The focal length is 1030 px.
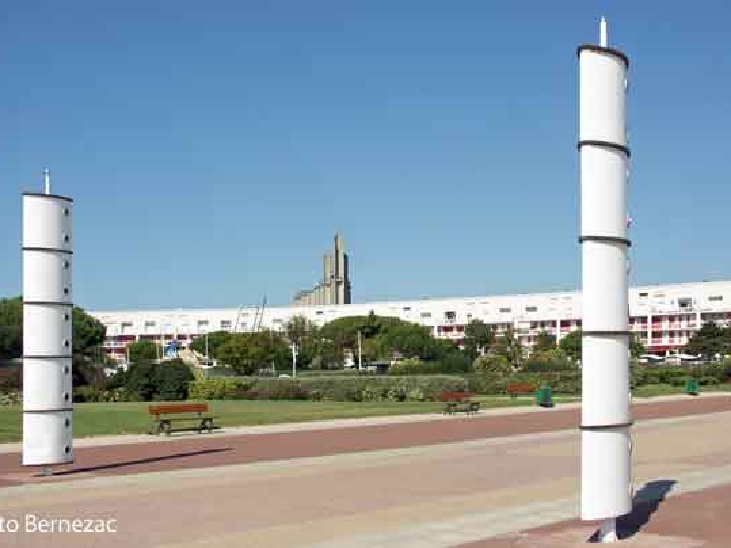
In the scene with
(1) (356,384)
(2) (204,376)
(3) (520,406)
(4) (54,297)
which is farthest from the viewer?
(2) (204,376)

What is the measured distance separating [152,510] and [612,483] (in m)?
6.09

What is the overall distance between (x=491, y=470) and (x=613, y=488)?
7512mm

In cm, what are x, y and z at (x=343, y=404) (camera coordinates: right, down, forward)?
(-90, 545, 4281)

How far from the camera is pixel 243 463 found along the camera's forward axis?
752 inches

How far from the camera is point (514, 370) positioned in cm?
6902

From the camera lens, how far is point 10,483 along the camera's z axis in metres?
16.2

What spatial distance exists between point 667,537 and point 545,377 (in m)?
45.5

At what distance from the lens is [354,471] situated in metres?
17.5

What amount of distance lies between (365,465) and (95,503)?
578 cm

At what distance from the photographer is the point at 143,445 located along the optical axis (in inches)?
920

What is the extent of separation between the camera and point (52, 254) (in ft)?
56.2

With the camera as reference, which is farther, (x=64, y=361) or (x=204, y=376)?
(x=204, y=376)

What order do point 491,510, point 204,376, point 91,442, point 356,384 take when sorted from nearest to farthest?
point 491,510 → point 91,442 → point 356,384 → point 204,376

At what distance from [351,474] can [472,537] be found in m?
6.32

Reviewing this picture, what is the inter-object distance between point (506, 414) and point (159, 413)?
540 inches

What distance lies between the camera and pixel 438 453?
20.8 m

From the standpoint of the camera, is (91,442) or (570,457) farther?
(91,442)

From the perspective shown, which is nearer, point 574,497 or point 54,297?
point 574,497

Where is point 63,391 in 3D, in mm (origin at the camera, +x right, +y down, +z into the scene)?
(-5098, 1978, 17318)

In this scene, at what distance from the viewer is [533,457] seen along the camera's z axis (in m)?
19.6

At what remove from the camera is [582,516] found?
10114 millimetres

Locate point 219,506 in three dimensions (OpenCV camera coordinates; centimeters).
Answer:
(-192, 305, 1350)
